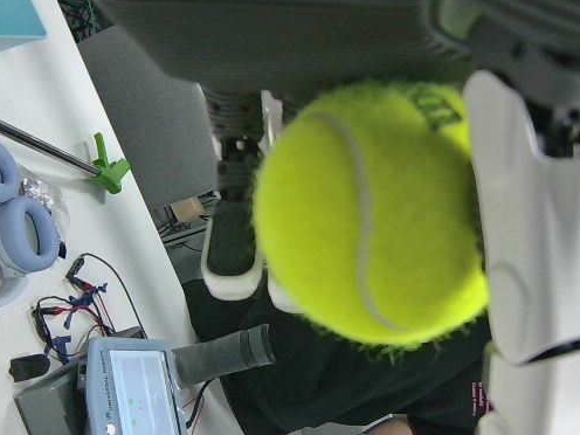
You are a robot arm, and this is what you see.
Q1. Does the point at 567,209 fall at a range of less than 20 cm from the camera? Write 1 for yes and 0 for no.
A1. 1

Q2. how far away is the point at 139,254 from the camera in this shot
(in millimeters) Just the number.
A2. 1000

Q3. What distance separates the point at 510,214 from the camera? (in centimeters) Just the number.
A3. 8.2

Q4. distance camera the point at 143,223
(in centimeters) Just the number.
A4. 104.8

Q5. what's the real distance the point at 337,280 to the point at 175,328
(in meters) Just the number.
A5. 0.982

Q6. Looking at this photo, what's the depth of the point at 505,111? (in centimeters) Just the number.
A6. 7.7

